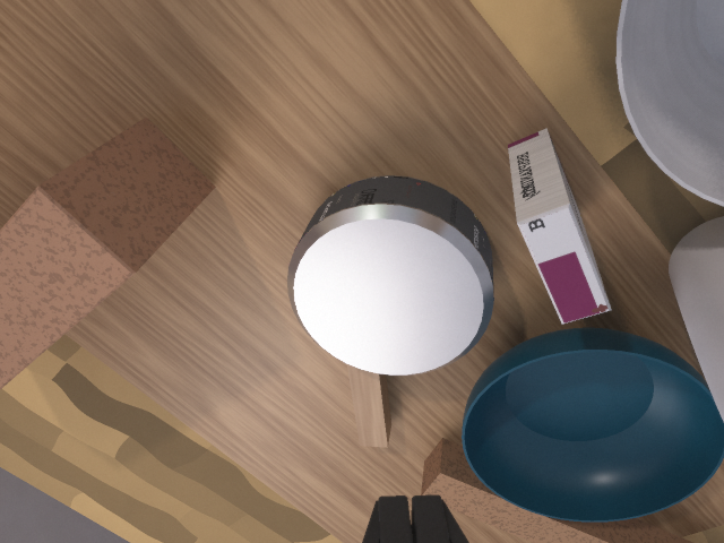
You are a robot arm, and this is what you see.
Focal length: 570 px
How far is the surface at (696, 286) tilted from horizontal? 86 deg.
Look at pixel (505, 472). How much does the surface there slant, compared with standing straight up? 19 deg.
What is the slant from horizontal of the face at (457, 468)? 90 deg.
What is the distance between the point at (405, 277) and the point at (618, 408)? 5 in.
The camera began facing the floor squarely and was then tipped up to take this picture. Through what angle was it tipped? 34 deg.
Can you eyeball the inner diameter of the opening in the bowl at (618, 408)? 4 in.
